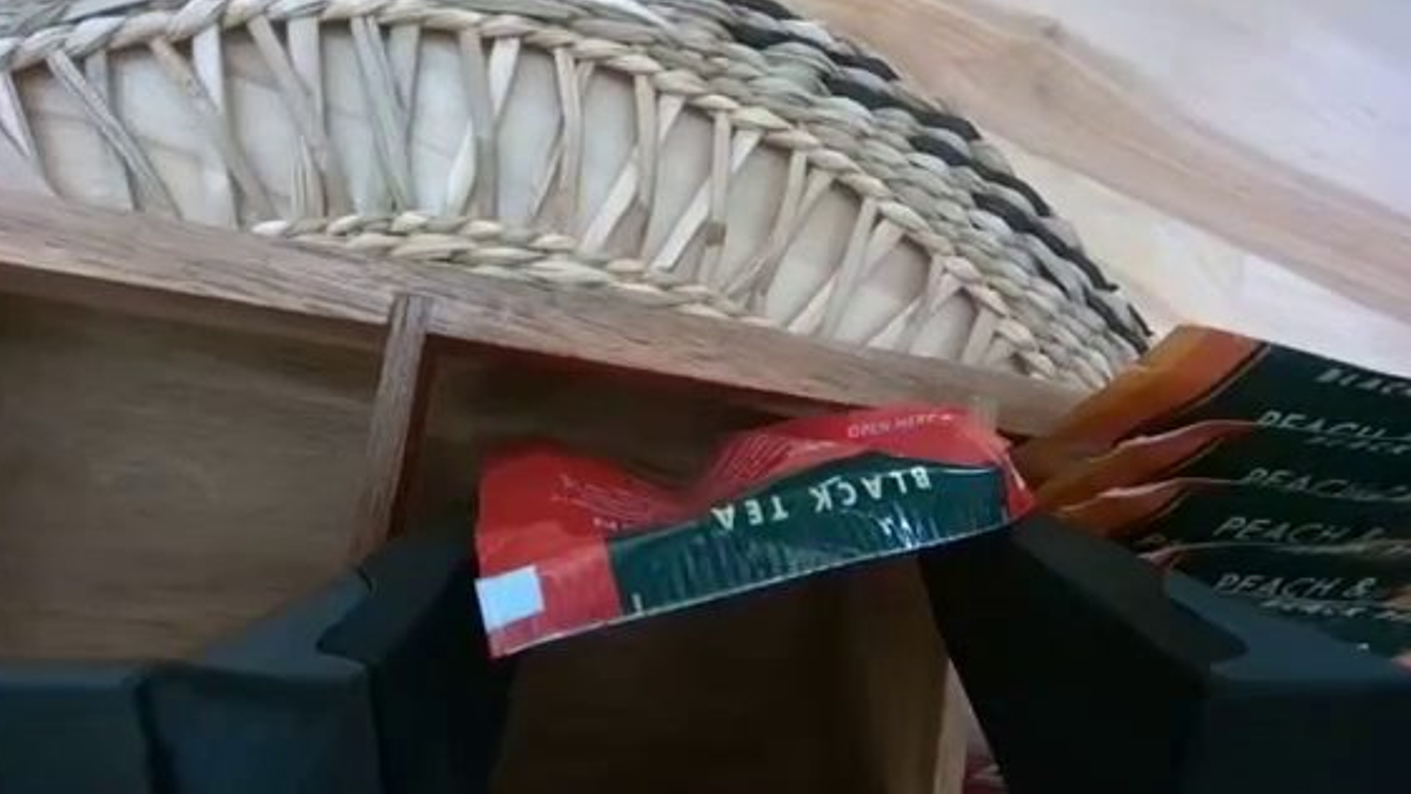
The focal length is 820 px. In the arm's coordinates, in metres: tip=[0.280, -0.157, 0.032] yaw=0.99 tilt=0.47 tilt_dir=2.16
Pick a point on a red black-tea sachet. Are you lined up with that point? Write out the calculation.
Red black-tea sachet: pixel (739, 521)
Where the gripper would land: (730, 490)
Gap right in the picture ≈ -0.010 m
Gap up in the picture ≈ 0.001 m
Picture right, in the arm's axes = (cos(yaw), sin(yaw)) = (cos(0.99), sin(0.99)) = (0.549, 0.836)
Picture up, in the arm's axes = (-sin(yaw), cos(yaw)) = (-0.836, 0.549)
Move = gap right × picture right + gap up × picture up = -0.010 × (0.549, 0.836) + 0.001 × (-0.836, 0.549) = (-0.006, -0.008) m
Target = tip + move = (0.280, -0.157) + (-0.006, -0.008) = (0.274, -0.165) m
Distance to move = √((-0.006)² + (-0.008)²) = 0.010 m
Lined up (within 0.02 m)? 0.010 < 0.02, so yes
